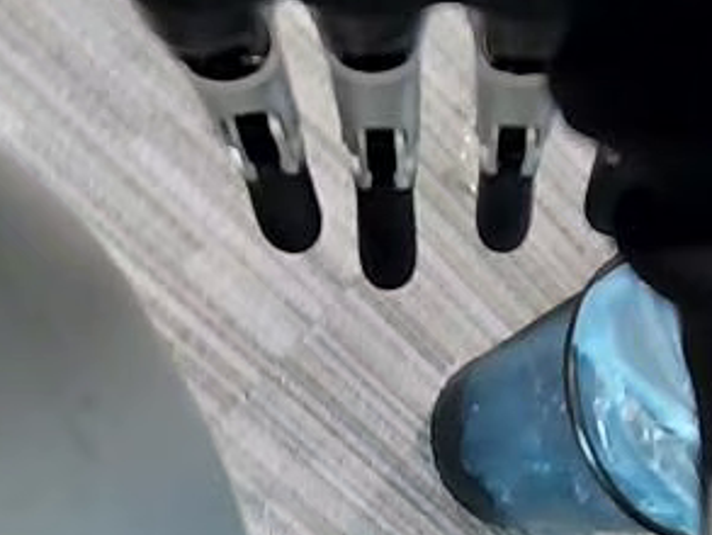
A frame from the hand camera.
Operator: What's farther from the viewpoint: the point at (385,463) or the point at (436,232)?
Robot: As for the point at (385,463) and the point at (436,232), the farther away is the point at (436,232).
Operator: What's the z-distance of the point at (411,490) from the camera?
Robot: The distance between the camera and the point at (411,490) comes out to 65.0 centimetres.
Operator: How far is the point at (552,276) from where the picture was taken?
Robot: As far as I can tell, the point at (552,276) is 80.1 centimetres from the camera.
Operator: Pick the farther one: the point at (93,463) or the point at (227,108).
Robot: Of the point at (93,463) and the point at (227,108), the one sitting further away is the point at (93,463).
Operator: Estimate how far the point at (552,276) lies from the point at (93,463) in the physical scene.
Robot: The distance of the point at (93,463) from the point at (552,276) is about 68.9 centimetres.
